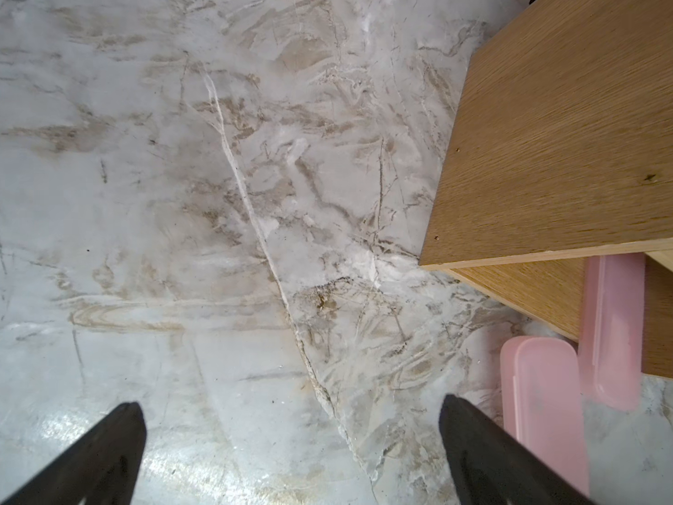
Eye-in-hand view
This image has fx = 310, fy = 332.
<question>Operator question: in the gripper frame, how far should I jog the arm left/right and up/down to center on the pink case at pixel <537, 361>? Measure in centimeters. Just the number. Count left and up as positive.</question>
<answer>(-22.0, -12.6)</answer>
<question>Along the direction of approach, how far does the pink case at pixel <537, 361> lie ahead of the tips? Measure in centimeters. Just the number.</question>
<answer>13.9</answer>
